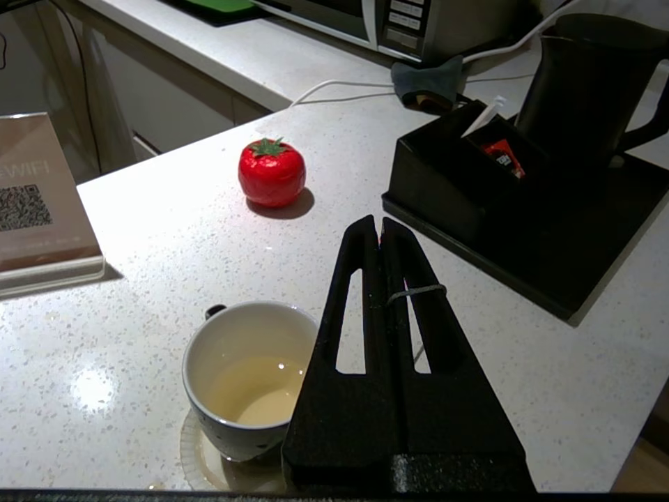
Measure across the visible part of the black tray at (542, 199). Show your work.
True size ≈ 26.0 cm
Edge pixels: (424, 126), (623, 249)
Apparent size = √((623 - 424)² + (249 - 126)²) = 234 px
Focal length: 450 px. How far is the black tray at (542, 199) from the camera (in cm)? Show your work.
Depth = focal length × true size / apparent size = 450 × 26.0 / 234 = 50.0 cm
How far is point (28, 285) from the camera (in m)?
0.417
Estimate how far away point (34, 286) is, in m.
0.419
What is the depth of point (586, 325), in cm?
43.3
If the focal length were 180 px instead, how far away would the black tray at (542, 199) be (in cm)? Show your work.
Depth = focal length × true size / apparent size = 180 × 26.0 / 234 = 20.0 cm
